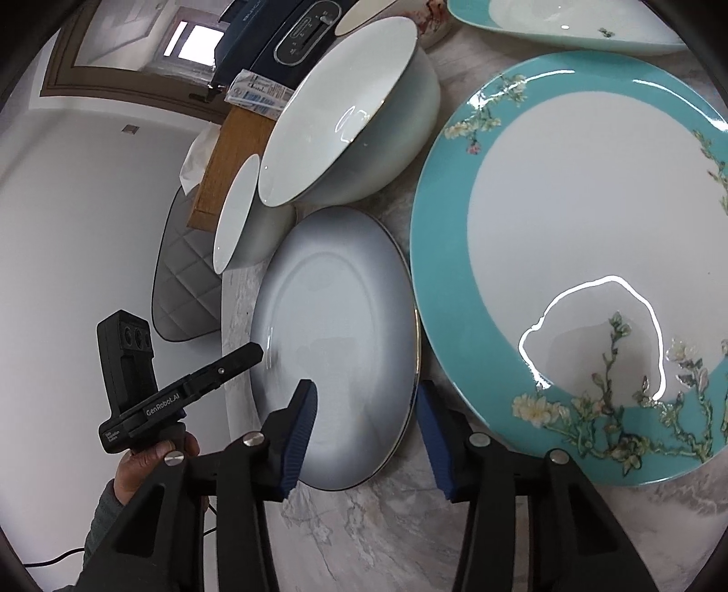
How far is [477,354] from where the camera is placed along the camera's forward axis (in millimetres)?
108

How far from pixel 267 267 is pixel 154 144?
1.30 m

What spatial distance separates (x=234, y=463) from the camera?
65 millimetres

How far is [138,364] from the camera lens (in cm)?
18.9

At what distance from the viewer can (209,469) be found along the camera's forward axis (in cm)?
6.4

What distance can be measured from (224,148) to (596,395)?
1.668 ft

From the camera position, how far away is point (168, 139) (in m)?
0.93

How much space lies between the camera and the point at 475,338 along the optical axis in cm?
11.0

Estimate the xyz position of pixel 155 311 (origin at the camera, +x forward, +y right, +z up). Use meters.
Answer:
(0.624, -0.596, 0.002)

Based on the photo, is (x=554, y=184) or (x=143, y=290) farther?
(x=143, y=290)

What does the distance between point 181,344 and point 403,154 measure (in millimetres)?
856

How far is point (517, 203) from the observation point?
0.10m

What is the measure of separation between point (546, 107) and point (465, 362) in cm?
13.4

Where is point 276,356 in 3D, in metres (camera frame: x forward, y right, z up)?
(0.256, -0.085, -0.042)

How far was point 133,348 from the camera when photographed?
187 millimetres

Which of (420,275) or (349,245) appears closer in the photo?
(420,275)

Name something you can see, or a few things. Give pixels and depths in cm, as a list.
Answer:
- teal floral plate (568, 254): 8.6 cm

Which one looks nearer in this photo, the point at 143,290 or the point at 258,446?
the point at 258,446
